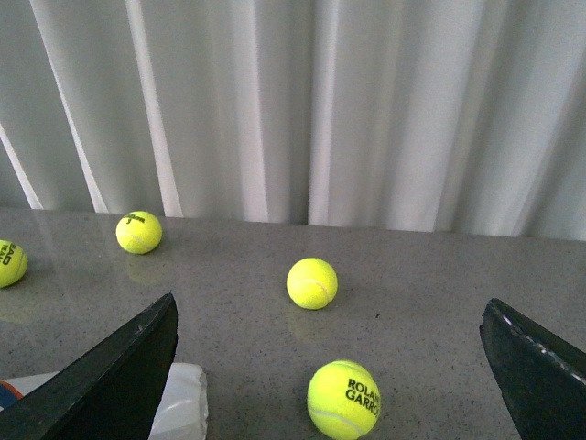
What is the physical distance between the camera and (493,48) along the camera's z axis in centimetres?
54.0

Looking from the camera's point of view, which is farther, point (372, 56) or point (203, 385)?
point (372, 56)

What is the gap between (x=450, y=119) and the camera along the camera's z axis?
56.3 centimetres

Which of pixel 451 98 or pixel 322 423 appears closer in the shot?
pixel 322 423

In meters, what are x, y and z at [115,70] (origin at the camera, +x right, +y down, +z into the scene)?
(-0.295, -0.256, 0.600)

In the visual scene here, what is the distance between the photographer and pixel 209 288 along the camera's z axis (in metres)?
0.534

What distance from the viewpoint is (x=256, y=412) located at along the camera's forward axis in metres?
0.366

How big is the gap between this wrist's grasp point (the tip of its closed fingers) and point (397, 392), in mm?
345

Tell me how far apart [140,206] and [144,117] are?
0.196 m

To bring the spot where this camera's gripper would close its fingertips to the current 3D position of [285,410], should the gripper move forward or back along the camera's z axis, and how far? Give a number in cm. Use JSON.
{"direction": "forward", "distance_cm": 26.8}

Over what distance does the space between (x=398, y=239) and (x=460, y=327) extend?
0.720 feet

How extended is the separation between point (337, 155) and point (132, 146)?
381 millimetres

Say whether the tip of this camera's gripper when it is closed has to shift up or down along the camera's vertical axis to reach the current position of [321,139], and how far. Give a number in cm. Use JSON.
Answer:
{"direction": "up", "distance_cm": 16.2}

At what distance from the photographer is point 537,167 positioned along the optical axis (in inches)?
23.60

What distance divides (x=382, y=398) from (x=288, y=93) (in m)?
0.457

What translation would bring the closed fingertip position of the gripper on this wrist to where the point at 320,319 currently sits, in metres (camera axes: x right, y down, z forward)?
(0.028, 0.103, 0.382)

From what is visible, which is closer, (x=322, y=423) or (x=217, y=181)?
(x=322, y=423)

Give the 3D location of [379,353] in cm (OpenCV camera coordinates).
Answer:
(10.3, 15.4, 43.5)

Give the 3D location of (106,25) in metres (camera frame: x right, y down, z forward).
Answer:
(-0.290, -0.309, 0.560)

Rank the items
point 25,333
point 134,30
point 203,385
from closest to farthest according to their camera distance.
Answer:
point 203,385
point 25,333
point 134,30

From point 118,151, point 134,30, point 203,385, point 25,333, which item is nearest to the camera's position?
point 203,385

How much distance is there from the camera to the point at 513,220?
2.180 ft

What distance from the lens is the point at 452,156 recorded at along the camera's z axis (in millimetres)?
614

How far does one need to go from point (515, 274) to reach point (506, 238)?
115 mm

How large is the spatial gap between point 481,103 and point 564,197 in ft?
0.807

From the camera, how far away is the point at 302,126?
631 millimetres

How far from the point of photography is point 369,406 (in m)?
0.322
